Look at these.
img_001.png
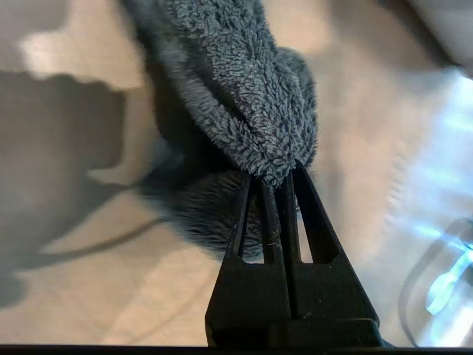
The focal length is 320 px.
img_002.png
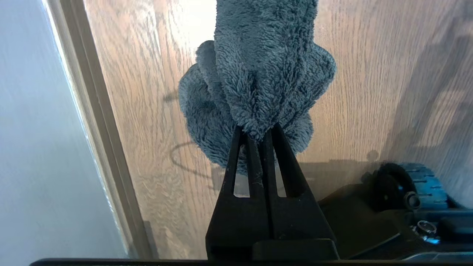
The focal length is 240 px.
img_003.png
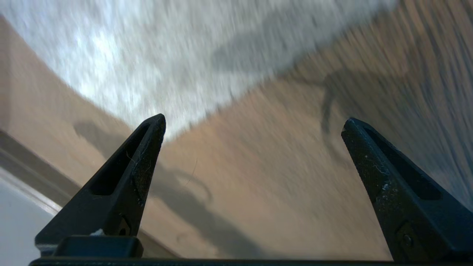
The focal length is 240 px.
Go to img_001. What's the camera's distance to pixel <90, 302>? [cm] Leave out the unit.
22

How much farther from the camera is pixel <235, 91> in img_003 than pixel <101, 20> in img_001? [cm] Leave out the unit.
5

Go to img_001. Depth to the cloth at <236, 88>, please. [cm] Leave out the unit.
13

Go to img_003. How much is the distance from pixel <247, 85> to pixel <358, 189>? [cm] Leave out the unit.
16

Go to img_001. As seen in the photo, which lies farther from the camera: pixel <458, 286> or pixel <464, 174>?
pixel <458, 286>

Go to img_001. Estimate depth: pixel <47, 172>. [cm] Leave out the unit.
18

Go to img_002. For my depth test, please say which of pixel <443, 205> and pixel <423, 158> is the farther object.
pixel <423, 158>

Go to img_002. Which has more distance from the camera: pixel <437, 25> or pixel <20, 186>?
pixel <437, 25>

